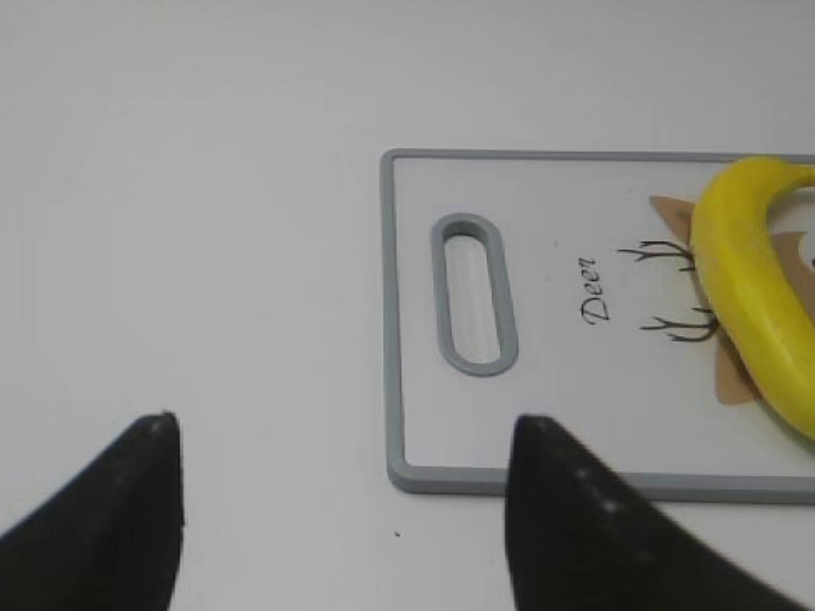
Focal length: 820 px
> Would turning the camera left reduce the error in centring the banana?
no
> If one arm comes in from the left edge of the photo and another from the right, which arm is nearer to the banana, left or right?
right
